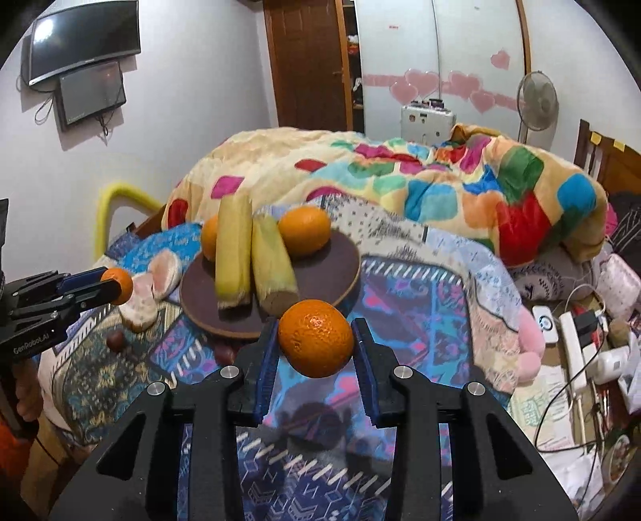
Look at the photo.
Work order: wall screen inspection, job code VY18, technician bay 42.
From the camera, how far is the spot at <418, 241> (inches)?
16.4
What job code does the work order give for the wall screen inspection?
The job code is VY18.
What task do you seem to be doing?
Picking up or placing an orange
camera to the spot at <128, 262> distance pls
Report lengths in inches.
13.3
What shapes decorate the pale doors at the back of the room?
Pink hearts
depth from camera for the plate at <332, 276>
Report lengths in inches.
9.7
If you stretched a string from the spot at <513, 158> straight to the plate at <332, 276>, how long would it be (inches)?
22.8
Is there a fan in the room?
Yes, there is a fan in the background.
